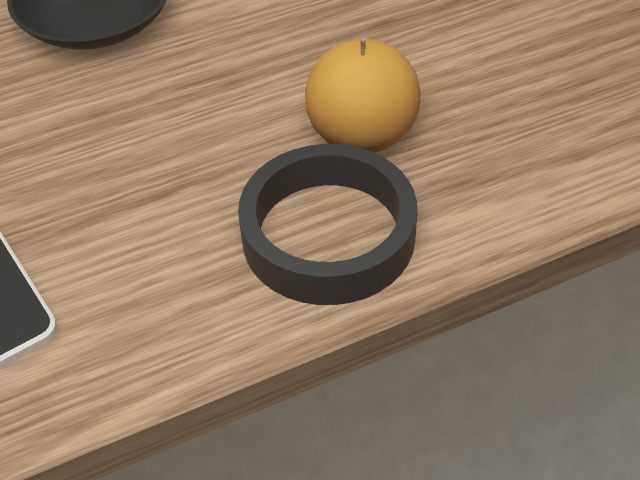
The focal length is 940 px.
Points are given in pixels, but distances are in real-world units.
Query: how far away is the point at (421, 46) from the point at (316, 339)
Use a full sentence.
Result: From the point at (316, 339) to the point at (421, 46) it is 24.1cm.
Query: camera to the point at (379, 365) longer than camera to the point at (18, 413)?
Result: yes
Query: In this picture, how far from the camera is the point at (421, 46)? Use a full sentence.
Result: In camera coordinates, the point at (421, 46) has a depth of 62.0cm.
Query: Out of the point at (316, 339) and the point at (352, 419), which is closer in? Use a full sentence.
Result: Comparing the point at (316, 339) and the point at (352, 419), the smaller distance from the camera belongs to the point at (316, 339).
